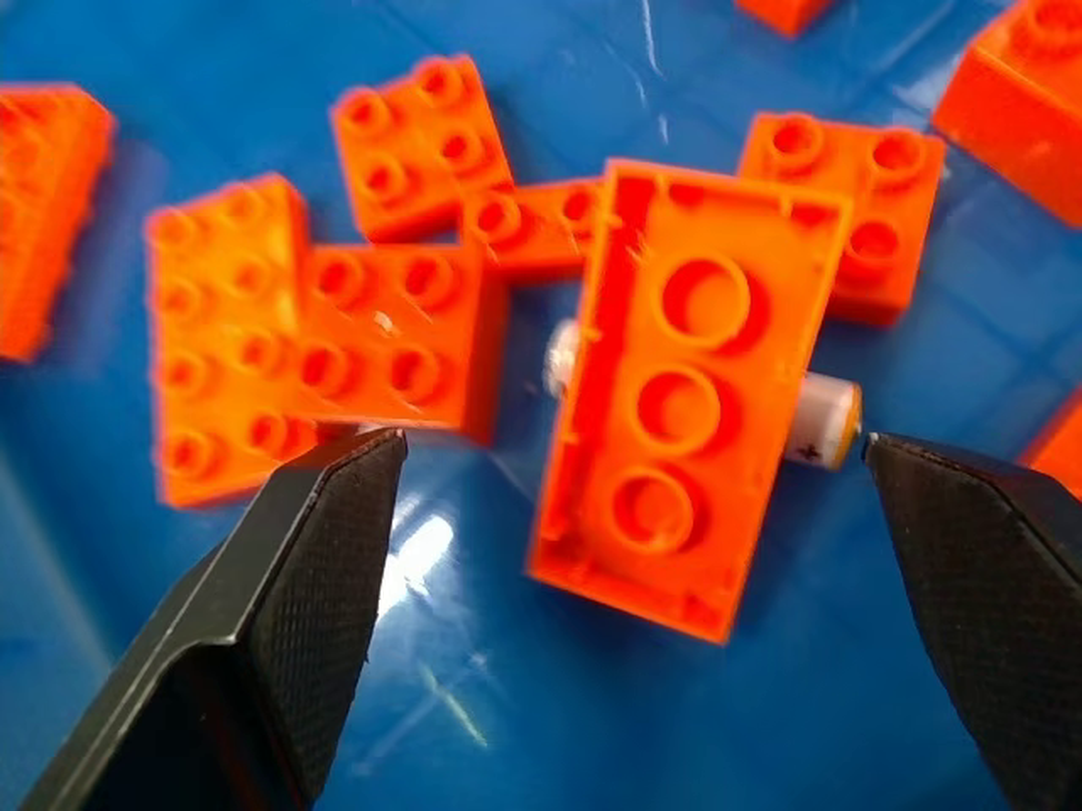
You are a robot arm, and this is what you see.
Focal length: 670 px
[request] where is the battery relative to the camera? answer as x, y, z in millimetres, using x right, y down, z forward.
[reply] [46, 3, 103]
